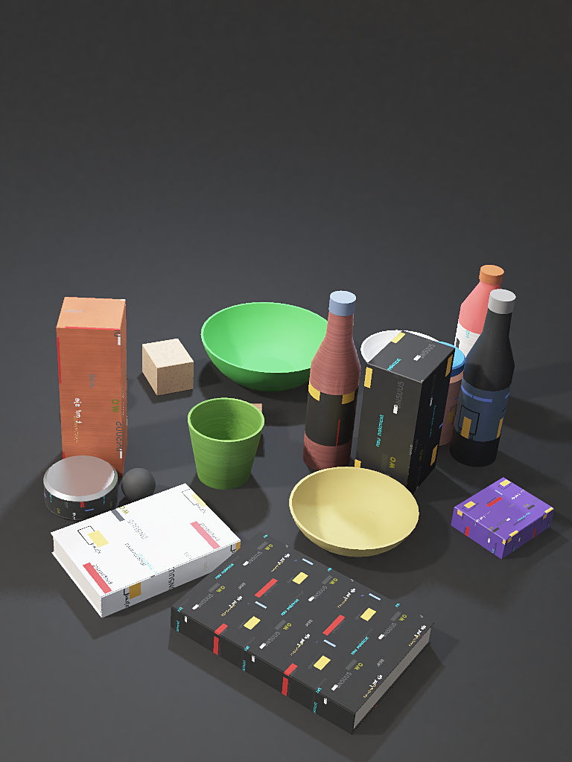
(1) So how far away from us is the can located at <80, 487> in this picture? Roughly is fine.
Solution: 4ft
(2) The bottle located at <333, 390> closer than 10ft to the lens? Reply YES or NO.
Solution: YES
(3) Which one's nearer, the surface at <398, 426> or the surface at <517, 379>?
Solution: the surface at <398, 426>
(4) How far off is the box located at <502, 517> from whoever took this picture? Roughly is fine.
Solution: 4ft
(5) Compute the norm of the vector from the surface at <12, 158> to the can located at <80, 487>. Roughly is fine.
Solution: 4ft
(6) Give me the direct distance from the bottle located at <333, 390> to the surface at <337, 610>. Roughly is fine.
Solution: 1ft
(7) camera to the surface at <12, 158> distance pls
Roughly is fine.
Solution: 7ft
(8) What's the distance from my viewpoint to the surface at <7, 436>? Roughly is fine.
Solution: 5ft
